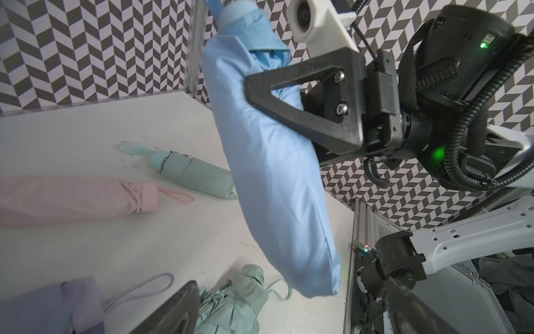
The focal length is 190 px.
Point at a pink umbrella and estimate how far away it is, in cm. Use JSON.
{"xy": [71, 196], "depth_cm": 25.8}
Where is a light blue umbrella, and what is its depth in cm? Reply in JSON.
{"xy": [245, 26], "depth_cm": 11.4}
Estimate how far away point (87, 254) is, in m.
0.256
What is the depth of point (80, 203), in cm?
26.2
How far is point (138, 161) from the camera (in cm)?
38.4
